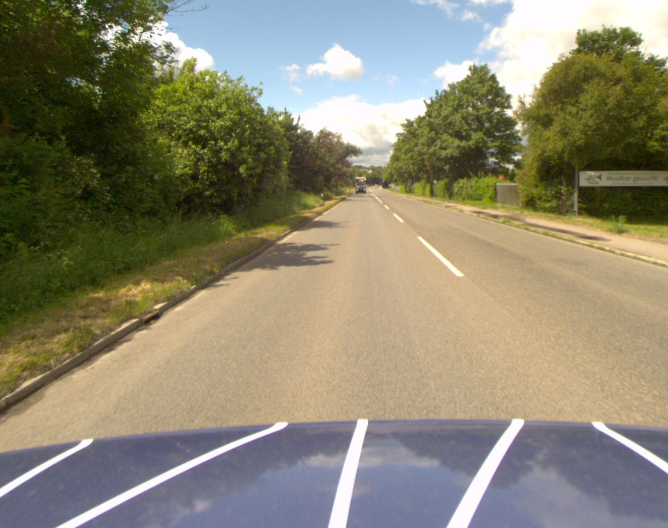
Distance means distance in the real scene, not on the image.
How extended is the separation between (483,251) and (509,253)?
0.65 meters

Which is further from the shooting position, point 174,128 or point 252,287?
point 174,128

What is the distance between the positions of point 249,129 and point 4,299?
11.6 metres

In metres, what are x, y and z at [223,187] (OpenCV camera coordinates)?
(-4.13, -2.99, 17.65)

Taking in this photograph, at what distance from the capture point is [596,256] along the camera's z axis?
11046 mm

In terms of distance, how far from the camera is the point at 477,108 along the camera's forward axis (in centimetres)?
4318

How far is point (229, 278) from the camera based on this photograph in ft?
29.8

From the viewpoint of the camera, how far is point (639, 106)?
60.8ft

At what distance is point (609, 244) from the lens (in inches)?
514

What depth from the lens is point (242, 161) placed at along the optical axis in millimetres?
16726

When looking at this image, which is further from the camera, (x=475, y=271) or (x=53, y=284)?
(x=475, y=271)

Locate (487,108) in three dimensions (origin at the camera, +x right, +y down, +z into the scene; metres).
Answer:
(15.34, -15.25, 42.65)

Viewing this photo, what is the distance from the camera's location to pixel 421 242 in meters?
13.7

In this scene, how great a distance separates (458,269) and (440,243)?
4.45 metres

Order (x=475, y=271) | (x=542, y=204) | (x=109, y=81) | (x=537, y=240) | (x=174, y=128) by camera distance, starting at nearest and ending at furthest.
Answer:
(x=475, y=271), (x=109, y=81), (x=537, y=240), (x=174, y=128), (x=542, y=204)

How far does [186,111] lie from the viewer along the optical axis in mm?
19526

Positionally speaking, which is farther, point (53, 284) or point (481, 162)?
point (481, 162)

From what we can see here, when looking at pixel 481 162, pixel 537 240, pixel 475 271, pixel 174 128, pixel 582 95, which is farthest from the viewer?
pixel 481 162

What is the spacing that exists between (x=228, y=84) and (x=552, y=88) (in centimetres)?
1475

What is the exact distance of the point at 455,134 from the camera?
46494 millimetres

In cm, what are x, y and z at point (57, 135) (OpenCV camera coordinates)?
(-748, -355, 1265)

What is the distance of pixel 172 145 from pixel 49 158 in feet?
29.0

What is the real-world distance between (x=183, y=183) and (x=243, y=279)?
9.40 m
